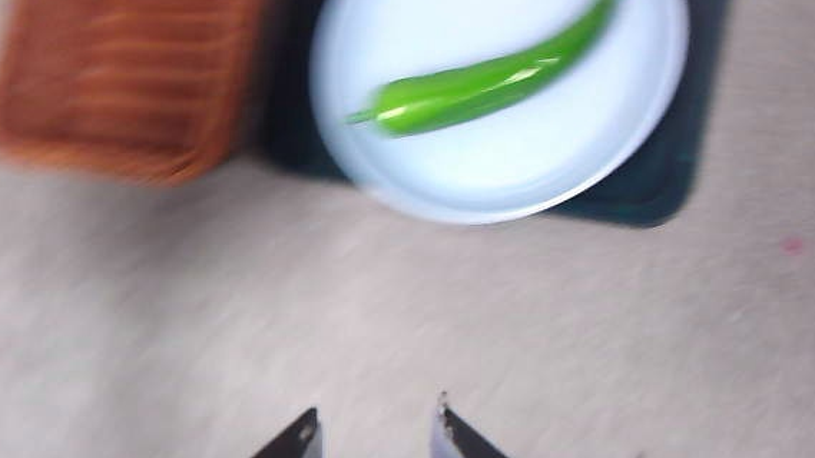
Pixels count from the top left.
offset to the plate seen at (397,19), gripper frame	0.5 inches right, 3.5 inches up, 13.3 inches forward
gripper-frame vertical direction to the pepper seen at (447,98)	up
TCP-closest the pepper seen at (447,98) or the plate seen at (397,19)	the pepper
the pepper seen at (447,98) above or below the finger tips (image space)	above
